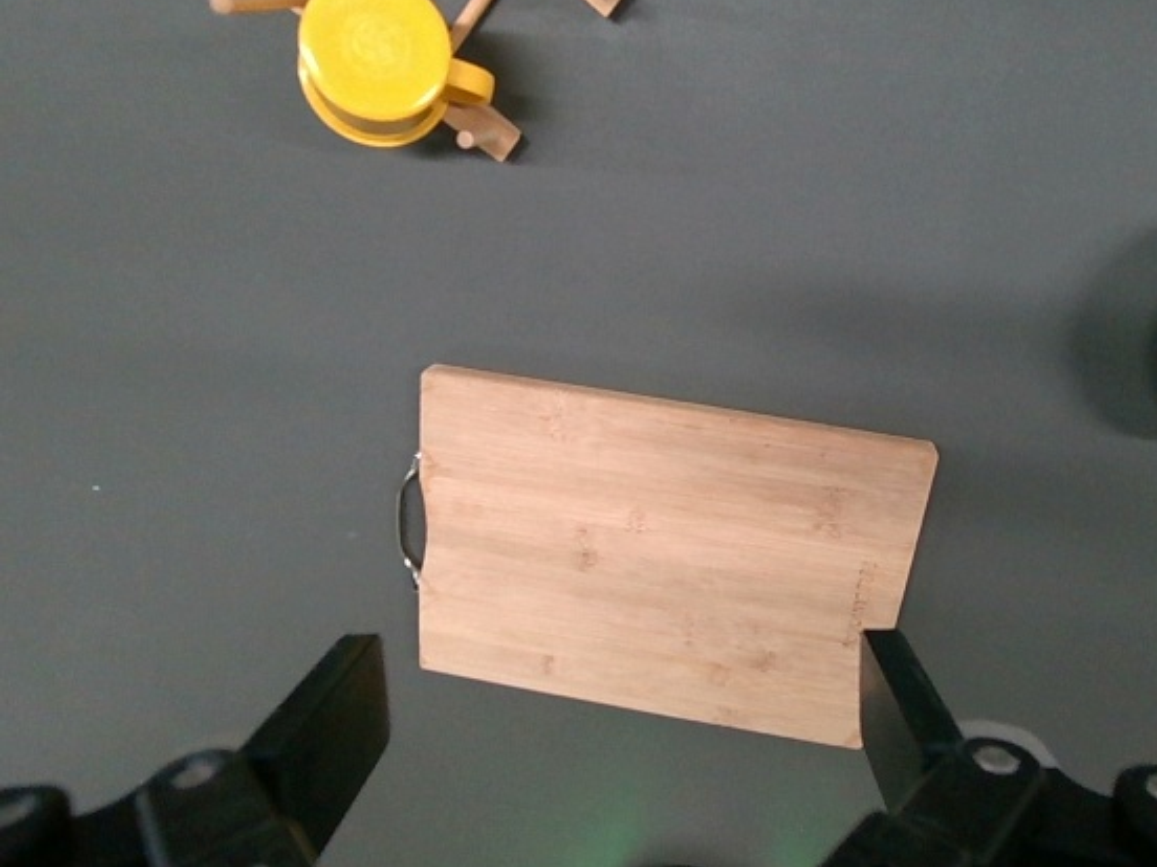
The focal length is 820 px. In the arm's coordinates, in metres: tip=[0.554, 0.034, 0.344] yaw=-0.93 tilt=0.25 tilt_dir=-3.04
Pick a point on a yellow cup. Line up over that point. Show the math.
Yellow cup: pixel (380, 74)
Where the gripper would land: (735, 306)
Gap right in the image ≈ -0.157 m
Gap up in the image ≈ 0.134 m
Image right, in the arm's axes = (cos(yaw), sin(yaw)) = (cos(-0.93), sin(-0.93)) = (0.598, -0.802)
Image up, in the arm's axes = (-sin(yaw), cos(yaw)) = (0.802, 0.598)
Move = gap right * image right + gap up * image up = -0.157 * (0.598, -0.802) + 0.134 * (0.802, 0.598) = (0.014, 0.206) m
New position = tip + move = (0.554, 0.034) + (0.014, 0.206) = (0.568, 0.240) m
Distance to move = sqrt(0.014^2 + 0.206^2) = 0.206 m
Lined up before moving (within 0.02 m)? 0.206 >= 0.02, so no
